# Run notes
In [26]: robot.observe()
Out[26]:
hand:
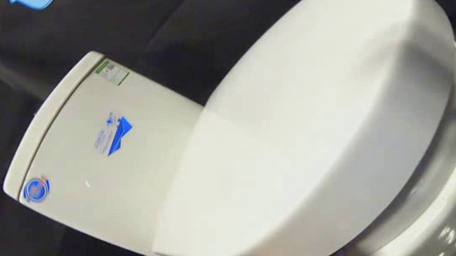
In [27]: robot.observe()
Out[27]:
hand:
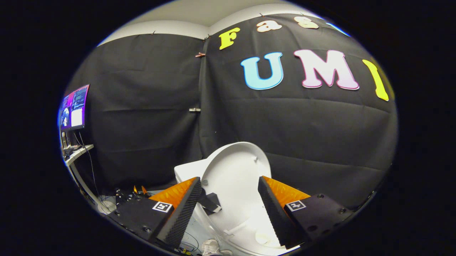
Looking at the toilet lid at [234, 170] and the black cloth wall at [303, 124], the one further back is the black cloth wall.
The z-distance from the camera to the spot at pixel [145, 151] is 77 cm.
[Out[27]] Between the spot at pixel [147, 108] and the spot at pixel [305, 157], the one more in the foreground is the spot at pixel [305, 157].
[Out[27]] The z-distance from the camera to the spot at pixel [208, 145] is 114 cm.
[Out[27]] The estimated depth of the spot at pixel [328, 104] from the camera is 44 cm.
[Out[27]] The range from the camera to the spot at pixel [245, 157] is 40 cm.
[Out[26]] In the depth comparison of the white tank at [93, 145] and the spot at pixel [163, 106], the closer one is the white tank at [93, 145].
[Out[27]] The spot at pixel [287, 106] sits 62 cm from the camera.
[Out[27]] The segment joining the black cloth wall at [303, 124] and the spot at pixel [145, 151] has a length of 117 cm.
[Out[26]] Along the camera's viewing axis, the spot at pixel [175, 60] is 82 cm out.
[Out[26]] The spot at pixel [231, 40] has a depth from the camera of 70 cm.
